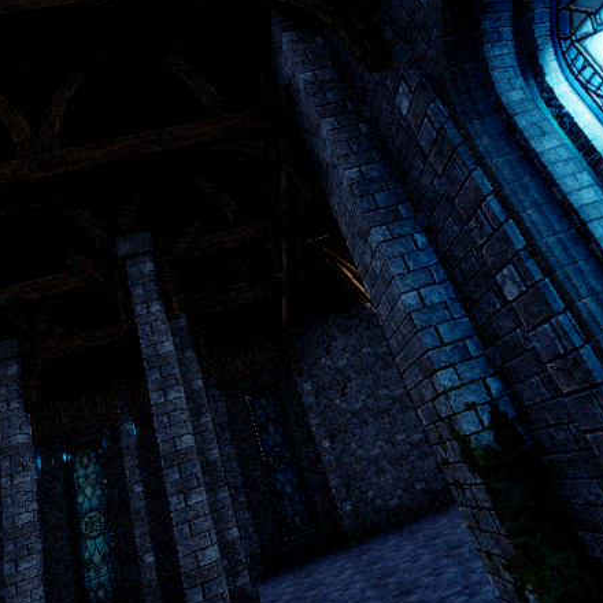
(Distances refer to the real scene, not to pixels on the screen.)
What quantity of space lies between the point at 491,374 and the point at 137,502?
13.1m

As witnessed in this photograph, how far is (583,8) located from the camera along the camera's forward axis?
251cm

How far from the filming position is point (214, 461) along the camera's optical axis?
987 centimetres

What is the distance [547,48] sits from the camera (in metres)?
2.78

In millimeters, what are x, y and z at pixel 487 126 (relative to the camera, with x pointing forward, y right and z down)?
(2789, 1209, -1140)

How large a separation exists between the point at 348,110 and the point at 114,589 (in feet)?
48.8

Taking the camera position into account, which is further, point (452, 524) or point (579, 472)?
point (452, 524)

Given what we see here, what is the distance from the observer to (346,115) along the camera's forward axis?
5029mm

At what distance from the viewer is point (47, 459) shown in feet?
47.3

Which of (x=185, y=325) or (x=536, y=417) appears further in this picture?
(x=185, y=325)

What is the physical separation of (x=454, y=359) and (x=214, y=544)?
4.88m

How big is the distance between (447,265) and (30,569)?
396 inches

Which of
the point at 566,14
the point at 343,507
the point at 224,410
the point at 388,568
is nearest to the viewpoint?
the point at 566,14

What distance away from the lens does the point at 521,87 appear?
109 inches

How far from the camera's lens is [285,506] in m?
14.4

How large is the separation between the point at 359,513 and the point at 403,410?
3.53m

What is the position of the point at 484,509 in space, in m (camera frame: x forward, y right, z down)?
(3.80, 1.56, 1.75)

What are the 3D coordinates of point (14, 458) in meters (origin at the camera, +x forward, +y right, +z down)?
(9.73, -6.22, 3.38)

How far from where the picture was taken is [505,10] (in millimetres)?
2687

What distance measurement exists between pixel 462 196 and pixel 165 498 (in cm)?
1377

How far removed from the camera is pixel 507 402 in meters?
3.83

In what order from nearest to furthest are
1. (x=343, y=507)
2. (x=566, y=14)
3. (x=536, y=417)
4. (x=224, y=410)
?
1. (x=566, y=14)
2. (x=536, y=417)
3. (x=343, y=507)
4. (x=224, y=410)

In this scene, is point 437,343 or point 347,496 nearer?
point 437,343
